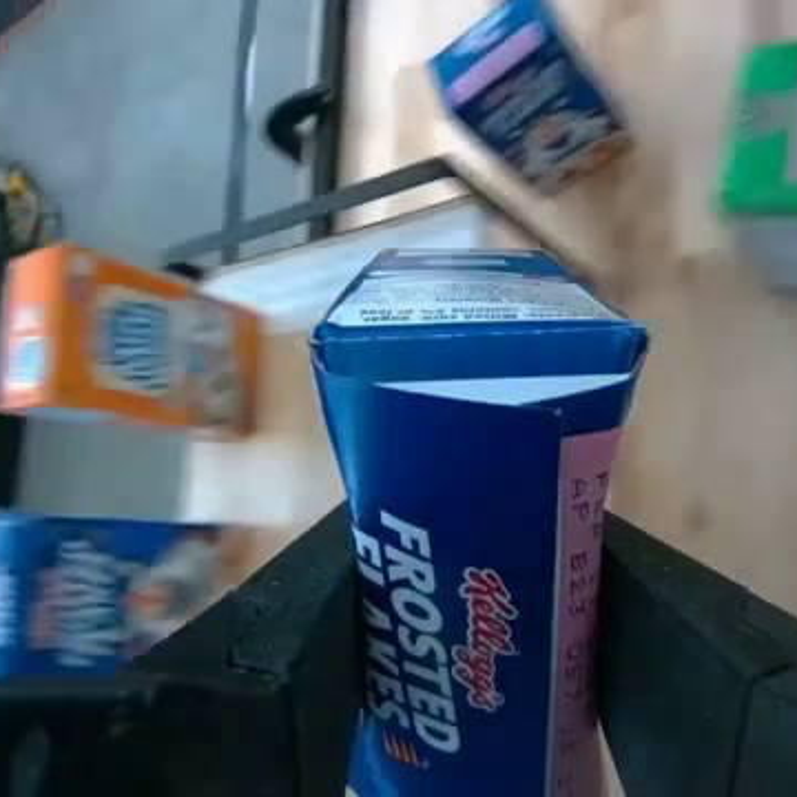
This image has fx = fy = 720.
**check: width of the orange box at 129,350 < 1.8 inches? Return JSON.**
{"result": false}

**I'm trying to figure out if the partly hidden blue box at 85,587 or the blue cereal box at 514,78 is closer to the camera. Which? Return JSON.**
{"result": "partly hidden blue box"}

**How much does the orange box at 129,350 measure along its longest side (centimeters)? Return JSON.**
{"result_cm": 12.6}

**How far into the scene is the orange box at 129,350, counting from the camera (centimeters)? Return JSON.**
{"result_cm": 33.5}

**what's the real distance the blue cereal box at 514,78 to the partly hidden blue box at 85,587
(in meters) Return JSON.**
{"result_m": 0.326}

